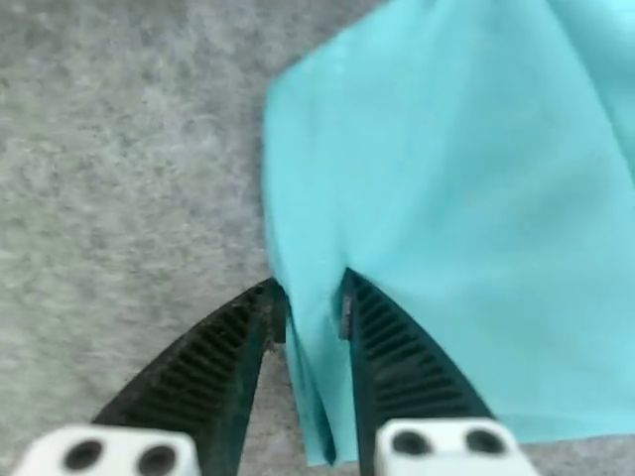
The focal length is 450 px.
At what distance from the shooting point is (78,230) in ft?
0.361

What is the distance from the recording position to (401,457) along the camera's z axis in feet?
0.238

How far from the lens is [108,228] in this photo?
11.0 centimetres

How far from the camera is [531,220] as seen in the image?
0.374 ft

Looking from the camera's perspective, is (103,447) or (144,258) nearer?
(103,447)

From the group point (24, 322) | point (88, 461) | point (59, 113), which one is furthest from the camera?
point (24, 322)

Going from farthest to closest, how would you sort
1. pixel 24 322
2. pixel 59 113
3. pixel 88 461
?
1. pixel 24 322
2. pixel 59 113
3. pixel 88 461

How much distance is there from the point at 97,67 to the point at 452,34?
0.075 meters

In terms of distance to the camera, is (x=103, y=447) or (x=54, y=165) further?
(x=54, y=165)

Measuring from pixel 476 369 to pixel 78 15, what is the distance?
0.425 ft

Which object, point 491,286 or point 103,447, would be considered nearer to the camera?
point 103,447

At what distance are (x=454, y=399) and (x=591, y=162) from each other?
0.215 feet

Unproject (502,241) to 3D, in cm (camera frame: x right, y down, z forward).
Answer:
(4.9, 0.2, 11.6)

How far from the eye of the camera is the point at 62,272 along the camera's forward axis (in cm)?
11.5

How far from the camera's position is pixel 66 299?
118 mm

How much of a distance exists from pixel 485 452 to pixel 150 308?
86mm

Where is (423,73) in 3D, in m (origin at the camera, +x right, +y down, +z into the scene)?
(0.024, -0.035, 0.099)

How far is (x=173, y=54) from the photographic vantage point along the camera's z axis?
9.4cm

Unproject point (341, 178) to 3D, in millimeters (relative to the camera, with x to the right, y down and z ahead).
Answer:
(7, -13, 107)

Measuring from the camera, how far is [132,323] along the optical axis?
0.122 m

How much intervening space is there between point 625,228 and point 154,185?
11.5 cm

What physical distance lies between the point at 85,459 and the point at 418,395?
60 millimetres

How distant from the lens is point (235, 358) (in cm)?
9.9
